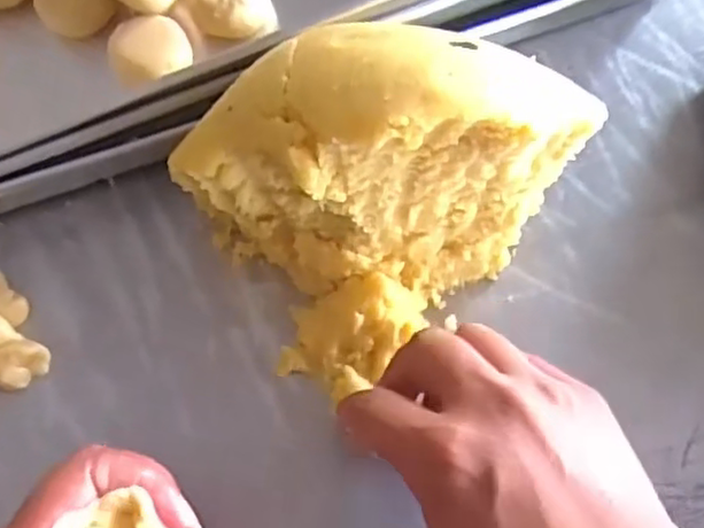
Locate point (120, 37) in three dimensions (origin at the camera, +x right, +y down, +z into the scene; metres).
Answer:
(-0.113, -0.111, 0.365)

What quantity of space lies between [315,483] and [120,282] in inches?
5.50

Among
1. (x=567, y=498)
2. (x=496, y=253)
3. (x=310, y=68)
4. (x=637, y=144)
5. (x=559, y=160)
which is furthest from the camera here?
(x=637, y=144)

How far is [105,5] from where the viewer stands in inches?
15.20

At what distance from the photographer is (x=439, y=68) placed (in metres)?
0.27

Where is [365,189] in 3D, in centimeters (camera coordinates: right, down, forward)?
(0.5, -2.9, 29.4)

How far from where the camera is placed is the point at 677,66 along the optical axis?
16.32 inches

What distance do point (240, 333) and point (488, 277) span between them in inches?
4.93

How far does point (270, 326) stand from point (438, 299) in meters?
0.08

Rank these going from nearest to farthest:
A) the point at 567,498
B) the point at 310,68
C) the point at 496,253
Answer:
the point at 567,498 → the point at 310,68 → the point at 496,253

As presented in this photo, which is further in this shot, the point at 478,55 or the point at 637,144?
the point at 637,144

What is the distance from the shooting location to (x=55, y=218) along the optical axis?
38.8 cm

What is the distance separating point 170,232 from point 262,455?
0.402 feet

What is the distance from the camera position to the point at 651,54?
0.42 meters

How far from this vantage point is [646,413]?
342 millimetres

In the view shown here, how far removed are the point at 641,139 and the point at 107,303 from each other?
0.29 metres

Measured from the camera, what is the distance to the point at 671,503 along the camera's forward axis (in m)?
0.33

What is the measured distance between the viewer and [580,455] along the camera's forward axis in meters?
0.26

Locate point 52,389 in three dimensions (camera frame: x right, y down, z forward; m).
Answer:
(-0.140, 0.059, 0.350)

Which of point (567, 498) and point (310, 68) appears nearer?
point (567, 498)

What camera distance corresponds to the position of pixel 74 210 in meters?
0.39

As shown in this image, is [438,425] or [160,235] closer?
[438,425]

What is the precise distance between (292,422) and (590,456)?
139 mm
